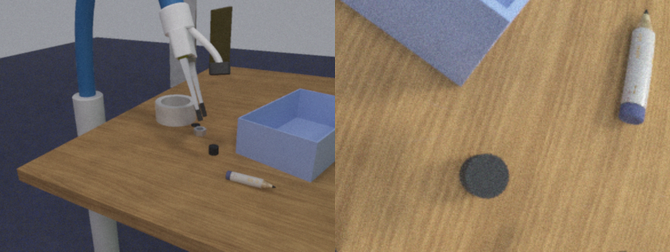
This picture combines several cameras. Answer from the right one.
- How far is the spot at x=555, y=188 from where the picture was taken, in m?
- about 0.167 m
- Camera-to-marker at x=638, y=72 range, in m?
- about 0.178 m
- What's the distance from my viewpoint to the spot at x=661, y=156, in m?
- about 0.195 m
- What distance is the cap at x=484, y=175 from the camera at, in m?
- about 0.139 m
